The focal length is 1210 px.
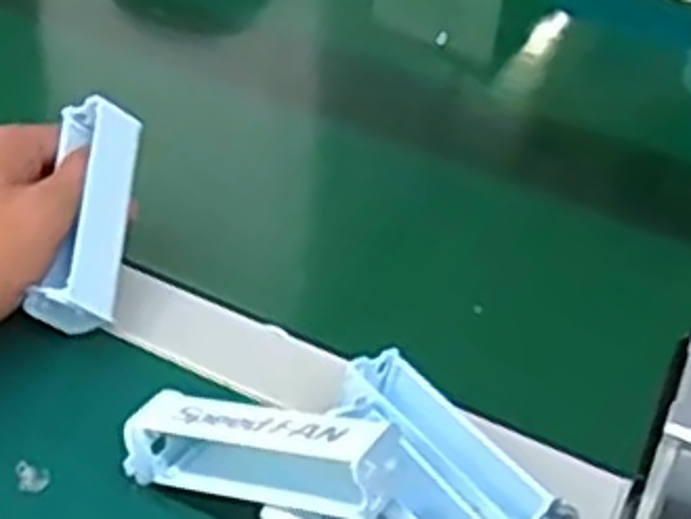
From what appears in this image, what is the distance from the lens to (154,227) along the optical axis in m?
1.620

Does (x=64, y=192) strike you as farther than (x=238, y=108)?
No

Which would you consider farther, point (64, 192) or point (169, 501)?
point (64, 192)

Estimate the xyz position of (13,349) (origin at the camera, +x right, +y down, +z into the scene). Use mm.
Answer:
(-144, 39, 510)

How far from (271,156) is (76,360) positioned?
1.104 m

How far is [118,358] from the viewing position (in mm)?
518

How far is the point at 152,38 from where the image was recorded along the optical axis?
1.533 m

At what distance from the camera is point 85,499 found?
46.0 cm

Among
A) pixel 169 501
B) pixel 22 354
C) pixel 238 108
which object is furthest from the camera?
pixel 238 108

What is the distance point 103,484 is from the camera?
18.29 inches

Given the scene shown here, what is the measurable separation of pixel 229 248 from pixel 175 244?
0.075 meters

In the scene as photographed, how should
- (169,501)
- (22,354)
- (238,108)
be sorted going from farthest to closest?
(238,108)
(22,354)
(169,501)

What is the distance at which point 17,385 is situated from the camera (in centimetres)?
49.4

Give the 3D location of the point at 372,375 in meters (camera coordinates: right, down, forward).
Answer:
(0.011, 0.047, 0.492)

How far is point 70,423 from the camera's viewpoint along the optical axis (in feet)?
1.595

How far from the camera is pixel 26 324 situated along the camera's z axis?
0.517 m

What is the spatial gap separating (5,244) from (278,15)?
110.0 cm

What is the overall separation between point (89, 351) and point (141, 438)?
8.2 centimetres

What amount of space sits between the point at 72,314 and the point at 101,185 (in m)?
0.058

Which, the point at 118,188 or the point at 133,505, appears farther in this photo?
the point at 118,188

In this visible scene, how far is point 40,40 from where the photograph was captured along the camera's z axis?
1499mm

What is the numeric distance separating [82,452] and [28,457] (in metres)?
0.022

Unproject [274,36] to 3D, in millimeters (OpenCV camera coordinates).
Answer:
(-92, -283, 1547)
